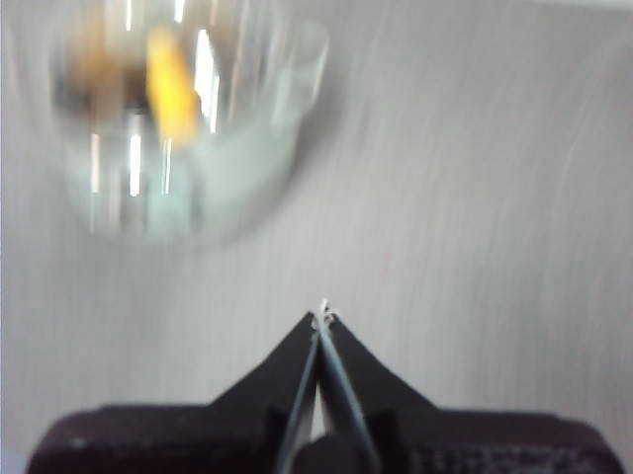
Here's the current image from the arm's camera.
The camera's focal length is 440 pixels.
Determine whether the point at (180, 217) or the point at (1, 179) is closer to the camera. point at (180, 217)
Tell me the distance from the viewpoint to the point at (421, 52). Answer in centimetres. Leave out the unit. 63.0
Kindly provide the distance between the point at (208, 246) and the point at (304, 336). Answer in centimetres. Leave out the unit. 37.3
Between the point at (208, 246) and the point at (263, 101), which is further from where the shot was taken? point at (208, 246)
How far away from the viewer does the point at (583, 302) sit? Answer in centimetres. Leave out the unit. 42.1
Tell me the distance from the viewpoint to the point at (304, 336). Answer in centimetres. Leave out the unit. 11.1
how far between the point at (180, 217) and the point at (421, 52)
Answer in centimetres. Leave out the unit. 42.1
